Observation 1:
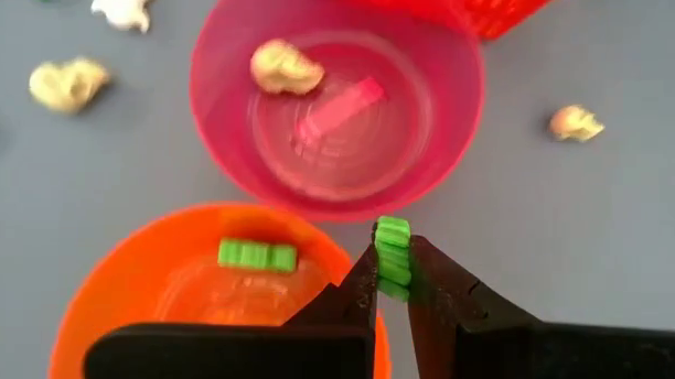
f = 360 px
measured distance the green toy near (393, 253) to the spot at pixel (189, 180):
128 mm
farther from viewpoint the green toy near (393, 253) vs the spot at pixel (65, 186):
the spot at pixel (65, 186)
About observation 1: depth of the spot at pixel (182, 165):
184 mm
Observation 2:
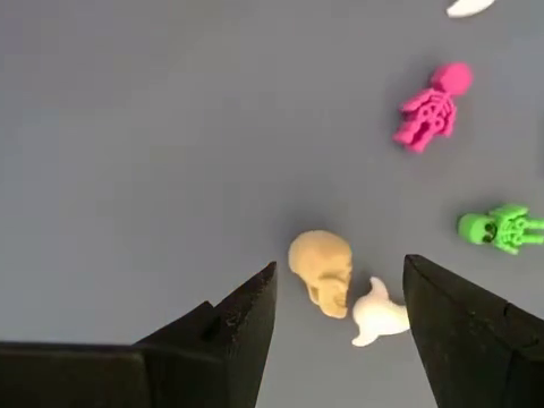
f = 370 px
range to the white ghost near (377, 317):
139 mm
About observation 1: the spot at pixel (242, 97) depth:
176 mm
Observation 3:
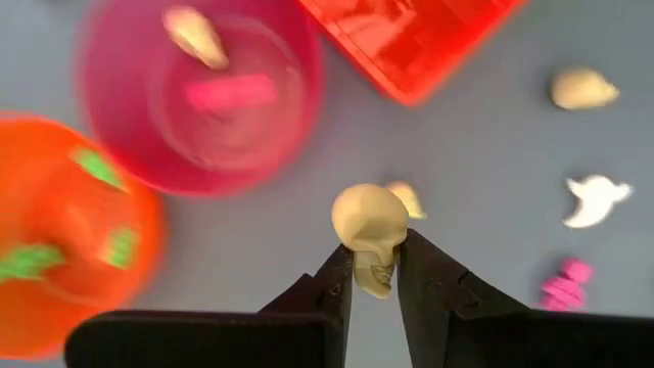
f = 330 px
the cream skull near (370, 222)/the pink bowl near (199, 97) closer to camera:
the cream skull
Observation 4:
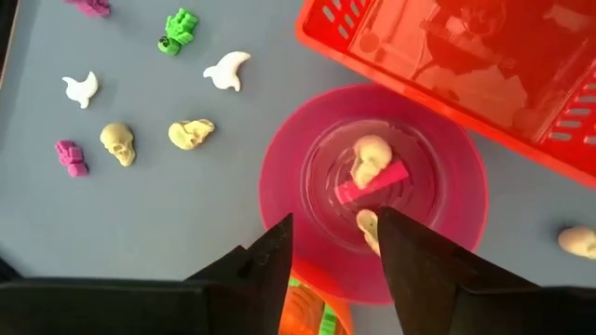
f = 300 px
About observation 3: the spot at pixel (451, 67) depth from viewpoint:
141 mm
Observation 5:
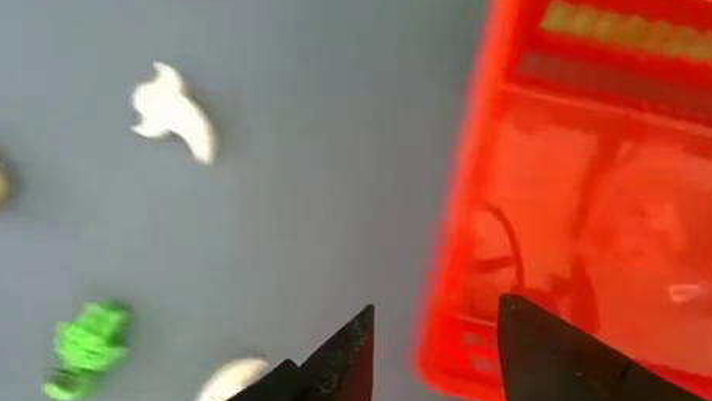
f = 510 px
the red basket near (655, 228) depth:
172 mm
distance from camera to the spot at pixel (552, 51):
159 mm
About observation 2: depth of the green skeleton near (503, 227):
137 mm
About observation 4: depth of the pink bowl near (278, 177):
187 mm
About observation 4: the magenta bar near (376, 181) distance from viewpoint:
196 mm
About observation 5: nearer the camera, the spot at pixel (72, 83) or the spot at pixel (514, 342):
the spot at pixel (514, 342)
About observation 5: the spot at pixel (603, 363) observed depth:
69 mm
